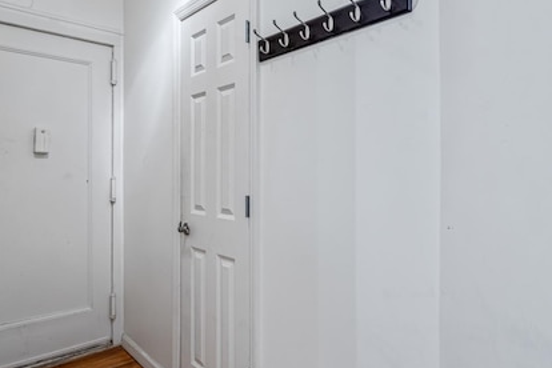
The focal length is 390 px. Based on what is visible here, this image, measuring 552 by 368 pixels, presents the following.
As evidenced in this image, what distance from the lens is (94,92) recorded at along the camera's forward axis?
105 inches

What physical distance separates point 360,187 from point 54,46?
230 cm

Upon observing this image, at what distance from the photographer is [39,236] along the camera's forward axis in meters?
2.51

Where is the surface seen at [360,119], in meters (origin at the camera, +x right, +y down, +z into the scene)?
(0.26, -0.20, 1.20)

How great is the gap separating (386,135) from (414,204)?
0.22 meters

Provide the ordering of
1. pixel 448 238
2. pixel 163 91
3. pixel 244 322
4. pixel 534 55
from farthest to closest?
1. pixel 163 91
2. pixel 244 322
3. pixel 448 238
4. pixel 534 55

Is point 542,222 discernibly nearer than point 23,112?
Yes

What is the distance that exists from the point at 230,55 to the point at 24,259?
1.83 meters

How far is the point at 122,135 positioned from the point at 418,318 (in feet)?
7.76

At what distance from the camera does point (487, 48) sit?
0.90 metres

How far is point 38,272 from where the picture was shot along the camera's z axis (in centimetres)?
252

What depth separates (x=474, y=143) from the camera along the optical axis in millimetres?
940

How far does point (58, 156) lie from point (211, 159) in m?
1.27

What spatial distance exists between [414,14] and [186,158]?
139cm

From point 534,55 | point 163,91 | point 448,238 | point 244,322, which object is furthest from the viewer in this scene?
point 163,91

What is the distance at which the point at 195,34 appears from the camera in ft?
6.57

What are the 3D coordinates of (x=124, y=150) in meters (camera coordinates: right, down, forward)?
(-1.06, -0.24, 2.77)

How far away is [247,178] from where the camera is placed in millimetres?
1674

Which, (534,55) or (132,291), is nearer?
(534,55)

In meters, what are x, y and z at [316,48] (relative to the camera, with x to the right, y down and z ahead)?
(0.14, -0.47, 1.34)

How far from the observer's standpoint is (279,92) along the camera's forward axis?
4.96 feet

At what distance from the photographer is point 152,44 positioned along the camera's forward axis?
2398 mm

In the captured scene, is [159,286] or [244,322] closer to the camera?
[244,322]
